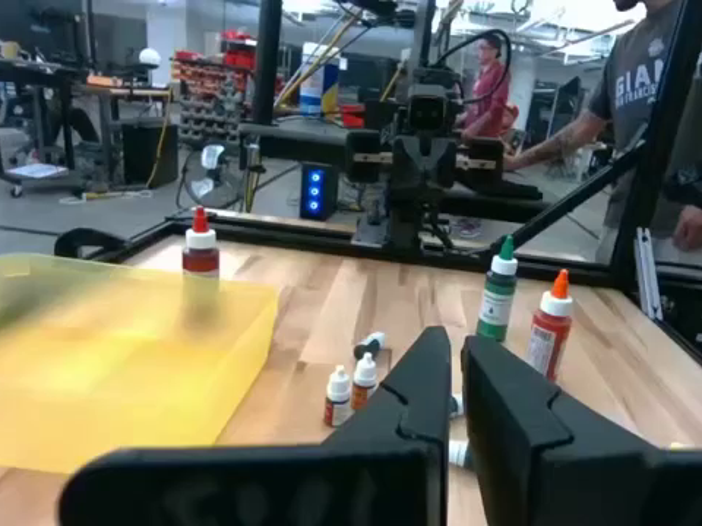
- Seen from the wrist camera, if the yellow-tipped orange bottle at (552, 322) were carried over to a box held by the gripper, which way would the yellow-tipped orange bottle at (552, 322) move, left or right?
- Left.
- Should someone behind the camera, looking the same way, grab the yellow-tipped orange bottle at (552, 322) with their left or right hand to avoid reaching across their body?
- Right.
